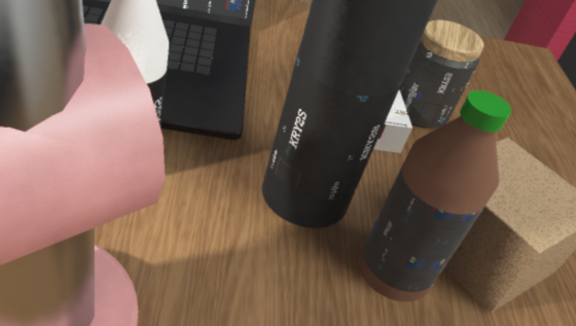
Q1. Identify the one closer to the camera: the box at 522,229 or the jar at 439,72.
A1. box

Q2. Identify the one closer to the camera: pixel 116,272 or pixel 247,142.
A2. pixel 116,272

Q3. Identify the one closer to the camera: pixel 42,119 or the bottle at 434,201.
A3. pixel 42,119

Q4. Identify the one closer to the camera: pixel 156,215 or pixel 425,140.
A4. pixel 425,140

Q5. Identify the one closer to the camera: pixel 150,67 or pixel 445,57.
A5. pixel 150,67

